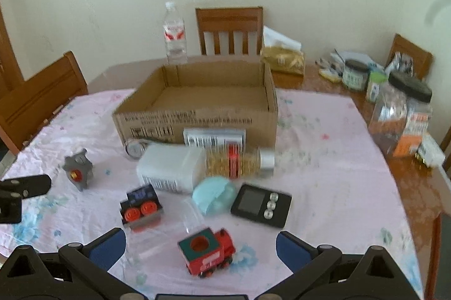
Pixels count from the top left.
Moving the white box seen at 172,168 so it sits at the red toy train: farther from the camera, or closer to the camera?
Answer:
closer
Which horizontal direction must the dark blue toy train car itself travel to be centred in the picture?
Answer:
right
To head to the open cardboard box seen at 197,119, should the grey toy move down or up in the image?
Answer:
up
